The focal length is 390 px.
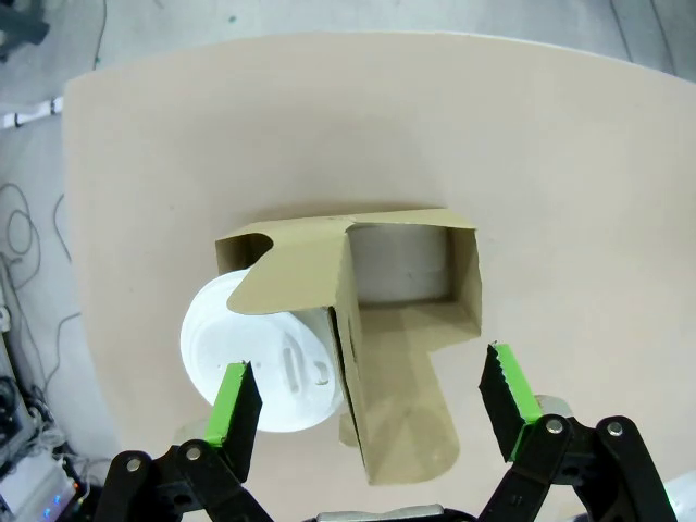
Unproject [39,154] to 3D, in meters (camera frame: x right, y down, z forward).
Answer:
(-1.268, -0.460, 1.225)

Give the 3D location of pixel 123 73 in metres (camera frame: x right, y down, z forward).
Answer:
(-0.223, -0.192, 0.315)

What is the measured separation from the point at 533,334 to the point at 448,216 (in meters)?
0.166

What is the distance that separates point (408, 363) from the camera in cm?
37.0

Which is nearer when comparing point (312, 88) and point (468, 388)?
point (312, 88)

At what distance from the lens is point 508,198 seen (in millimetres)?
339

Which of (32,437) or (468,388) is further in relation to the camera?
(32,437)

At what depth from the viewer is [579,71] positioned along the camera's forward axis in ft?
1.012

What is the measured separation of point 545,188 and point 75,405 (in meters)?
1.942

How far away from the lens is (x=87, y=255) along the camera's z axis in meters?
0.354

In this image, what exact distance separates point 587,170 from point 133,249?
456 millimetres

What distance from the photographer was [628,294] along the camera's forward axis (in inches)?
14.03

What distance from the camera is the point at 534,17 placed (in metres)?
1.054

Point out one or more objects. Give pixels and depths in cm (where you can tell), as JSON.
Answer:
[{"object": "carrier", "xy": [408, 277], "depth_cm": 35.5}, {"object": "cup", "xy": [261, 364]}]

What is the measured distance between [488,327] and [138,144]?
15.10 inches

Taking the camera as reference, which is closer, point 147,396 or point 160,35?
point 147,396

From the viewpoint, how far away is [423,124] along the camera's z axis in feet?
1.070

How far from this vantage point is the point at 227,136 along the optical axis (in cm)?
33.0
